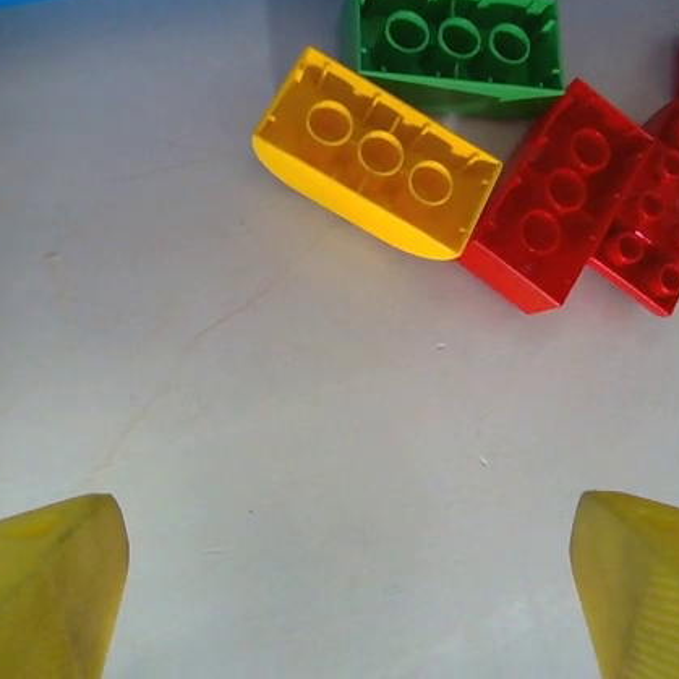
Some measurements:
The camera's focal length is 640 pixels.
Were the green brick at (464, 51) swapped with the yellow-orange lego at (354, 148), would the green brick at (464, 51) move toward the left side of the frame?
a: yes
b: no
a

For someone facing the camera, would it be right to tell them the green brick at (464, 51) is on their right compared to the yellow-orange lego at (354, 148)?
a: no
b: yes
a

